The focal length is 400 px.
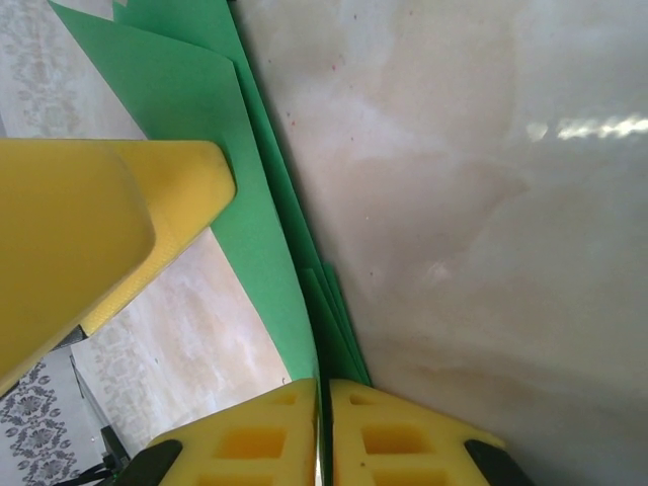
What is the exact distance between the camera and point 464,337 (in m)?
0.065

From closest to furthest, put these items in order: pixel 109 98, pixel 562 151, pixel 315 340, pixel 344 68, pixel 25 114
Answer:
1. pixel 562 151
2. pixel 344 68
3. pixel 315 340
4. pixel 109 98
5. pixel 25 114

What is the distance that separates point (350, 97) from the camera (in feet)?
0.230

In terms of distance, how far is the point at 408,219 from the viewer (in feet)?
0.221

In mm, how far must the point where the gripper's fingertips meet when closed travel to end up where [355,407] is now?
20

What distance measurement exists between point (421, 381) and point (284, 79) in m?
0.066

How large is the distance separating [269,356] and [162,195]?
2.40 inches

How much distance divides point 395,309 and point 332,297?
0.016 m

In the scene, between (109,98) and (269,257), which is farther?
(109,98)

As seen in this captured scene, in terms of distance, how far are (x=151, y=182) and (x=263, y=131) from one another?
27 millimetres

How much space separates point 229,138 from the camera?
0.093m

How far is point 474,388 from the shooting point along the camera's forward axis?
0.216 ft

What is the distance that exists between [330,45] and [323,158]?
20mm

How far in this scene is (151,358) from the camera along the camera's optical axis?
22.1 centimetres

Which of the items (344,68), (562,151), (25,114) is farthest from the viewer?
(25,114)

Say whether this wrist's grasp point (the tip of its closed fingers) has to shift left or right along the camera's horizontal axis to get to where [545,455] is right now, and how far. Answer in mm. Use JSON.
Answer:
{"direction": "right", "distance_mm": 33}

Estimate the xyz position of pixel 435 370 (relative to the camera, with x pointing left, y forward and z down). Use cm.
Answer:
(-2.0, 7.1, 2.2)

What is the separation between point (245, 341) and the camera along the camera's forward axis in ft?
0.414

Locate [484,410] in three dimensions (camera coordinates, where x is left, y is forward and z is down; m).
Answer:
(-0.026, 0.065, 0.027)

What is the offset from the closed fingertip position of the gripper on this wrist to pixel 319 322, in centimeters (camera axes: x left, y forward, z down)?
(0.2, -0.4, -1.8)

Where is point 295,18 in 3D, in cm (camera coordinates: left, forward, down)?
(0.6, 7.5, -4.3)

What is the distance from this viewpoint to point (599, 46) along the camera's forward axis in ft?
0.140

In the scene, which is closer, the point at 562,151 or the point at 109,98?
the point at 562,151

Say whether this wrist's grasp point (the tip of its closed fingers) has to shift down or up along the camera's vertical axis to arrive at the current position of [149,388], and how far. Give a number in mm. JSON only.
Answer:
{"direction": "down", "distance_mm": 52}

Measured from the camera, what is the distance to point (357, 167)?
0.073m

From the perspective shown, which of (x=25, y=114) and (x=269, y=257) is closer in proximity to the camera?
(x=269, y=257)

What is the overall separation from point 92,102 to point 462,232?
18.8 centimetres
